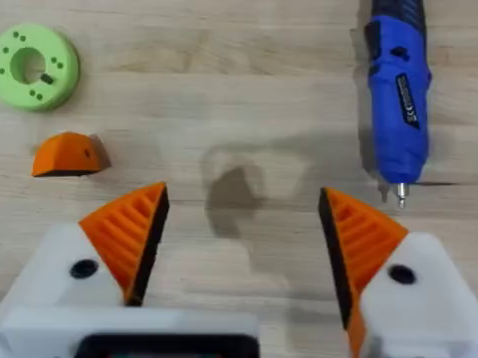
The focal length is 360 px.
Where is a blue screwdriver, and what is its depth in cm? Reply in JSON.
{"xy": [398, 85], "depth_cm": 32.3}
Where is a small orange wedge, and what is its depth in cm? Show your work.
Location: (65, 155)
Endpoints: (65, 132), (66, 175)
Span in pixels = √((66 − 65)² + (175 − 132)²) = 43 px
Physical span ≈ 4.1 cm
Distance from the camera = focal length × physical span ÷ span in pixels = 360 × 4.1 ÷ 43 = 34.3 cm
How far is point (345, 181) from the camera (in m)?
0.37
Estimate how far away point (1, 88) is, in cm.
37.3
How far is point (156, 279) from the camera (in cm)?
38.2
